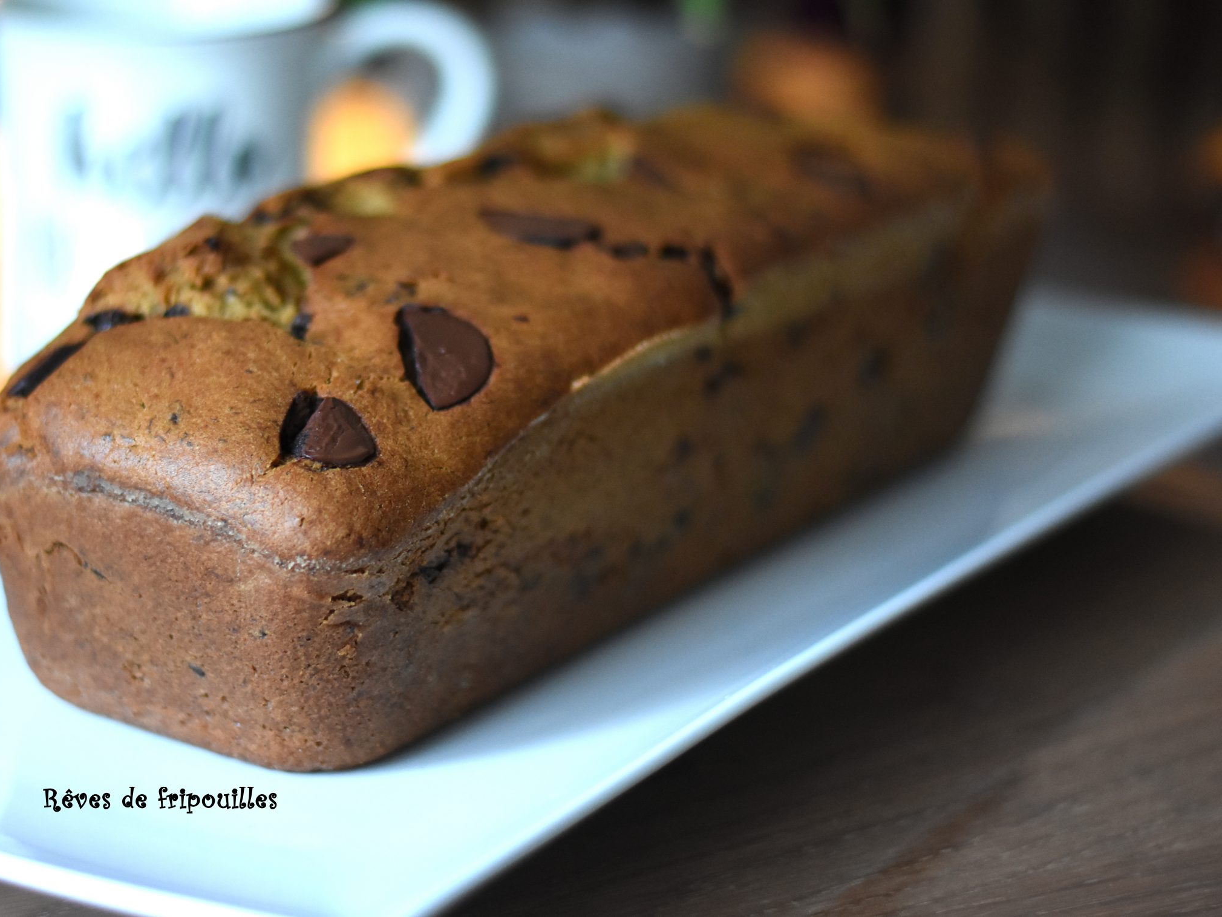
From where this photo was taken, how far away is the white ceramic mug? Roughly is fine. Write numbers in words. Fifty-four centimetres.
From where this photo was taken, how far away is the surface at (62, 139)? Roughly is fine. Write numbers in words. Fifty-five centimetres.
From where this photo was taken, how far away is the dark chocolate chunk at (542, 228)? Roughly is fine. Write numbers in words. Forty-six centimetres.
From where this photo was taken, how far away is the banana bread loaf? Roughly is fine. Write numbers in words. Forty-two centimetres.
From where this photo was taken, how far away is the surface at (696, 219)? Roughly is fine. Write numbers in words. Forty-eight centimetres.
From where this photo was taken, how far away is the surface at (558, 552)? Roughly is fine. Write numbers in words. Forty-four centimetres.
